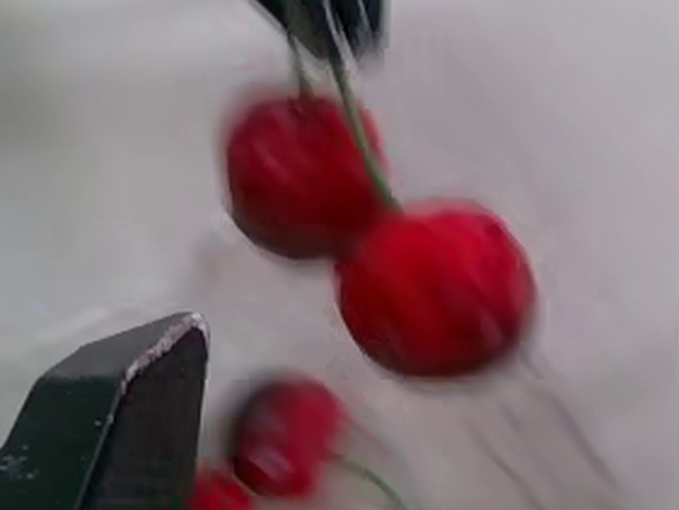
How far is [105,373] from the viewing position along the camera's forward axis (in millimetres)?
79

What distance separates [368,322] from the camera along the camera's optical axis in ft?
0.420

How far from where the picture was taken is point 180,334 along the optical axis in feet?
0.328

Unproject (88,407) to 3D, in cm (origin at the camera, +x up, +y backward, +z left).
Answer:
(-1.2, -7.4, 1.9)

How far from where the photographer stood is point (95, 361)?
3.27 inches

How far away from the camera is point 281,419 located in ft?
0.771

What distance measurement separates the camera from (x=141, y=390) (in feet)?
0.260

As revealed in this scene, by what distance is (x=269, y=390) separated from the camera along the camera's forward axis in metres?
0.240

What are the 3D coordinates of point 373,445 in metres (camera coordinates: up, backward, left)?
(-0.050, -0.251, -0.009)

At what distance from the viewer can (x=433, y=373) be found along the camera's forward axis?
4.98 inches

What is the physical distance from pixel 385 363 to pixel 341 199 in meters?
0.027

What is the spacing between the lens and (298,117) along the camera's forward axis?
14.5 cm

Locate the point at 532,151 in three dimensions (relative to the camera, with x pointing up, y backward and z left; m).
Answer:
(0.032, -0.294, -0.059)
